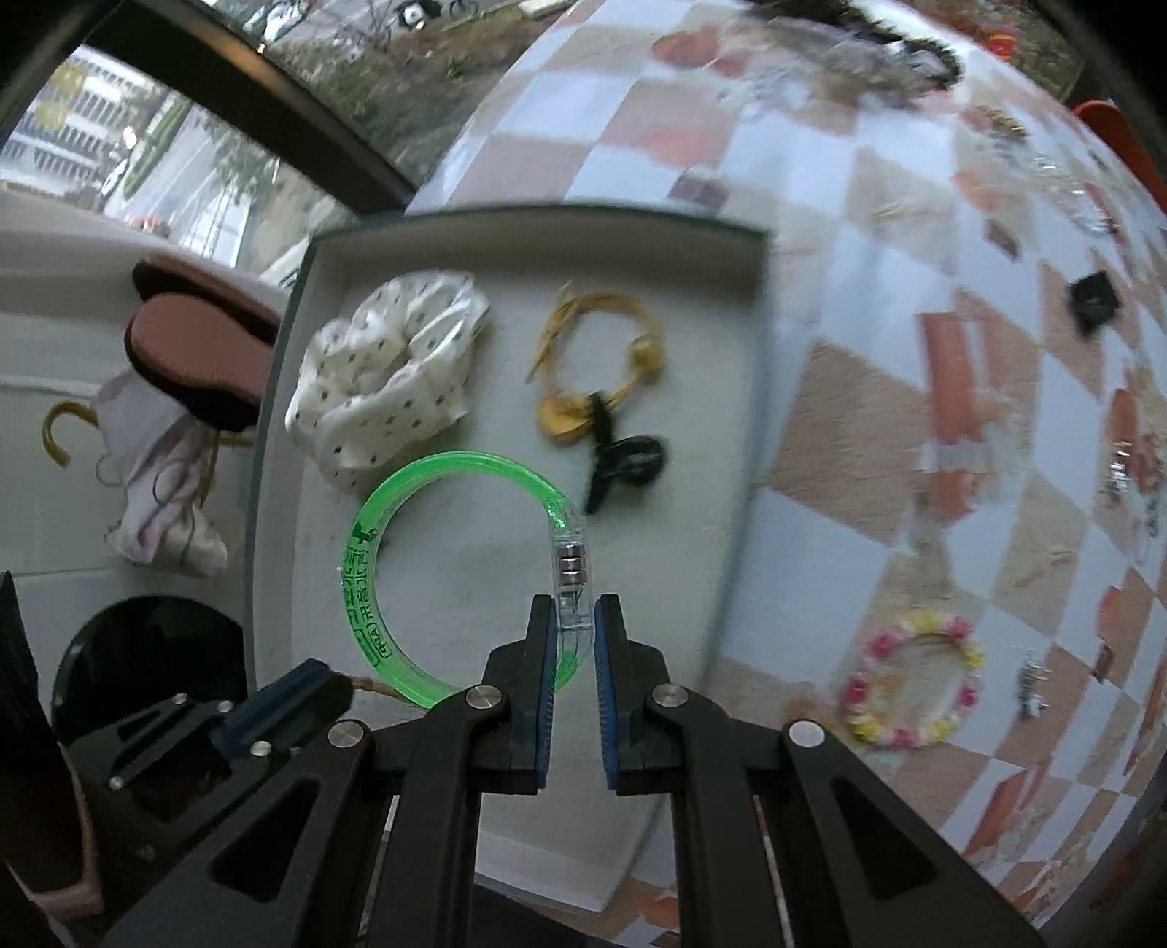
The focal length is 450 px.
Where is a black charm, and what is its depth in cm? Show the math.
Position in the image: (634, 459)
Edges: (594, 454), (665, 456)
Size in the image = √((665 − 594)² + (456 − 454)²) = 71 px
Actual size ≈ 2.5 cm
Depth = focal length × actual size / size in the image = 450 × 2.5 / 71 = 15.8 cm
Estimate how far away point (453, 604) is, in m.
0.183
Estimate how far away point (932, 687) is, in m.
0.135
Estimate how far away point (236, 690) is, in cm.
53.9
